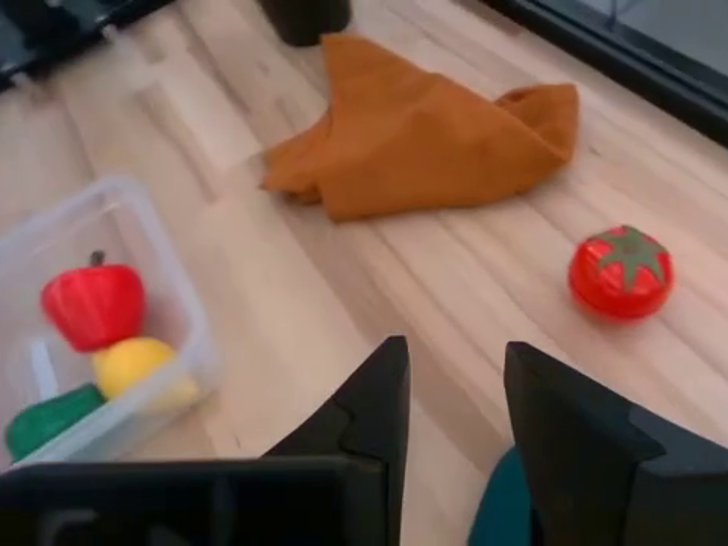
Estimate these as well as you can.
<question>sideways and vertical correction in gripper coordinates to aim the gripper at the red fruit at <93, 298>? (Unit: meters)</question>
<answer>Left 0.207 meters and down 0.063 meters.</answer>
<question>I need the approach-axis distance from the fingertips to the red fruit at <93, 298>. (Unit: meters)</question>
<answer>Around 0.187 meters.</answer>
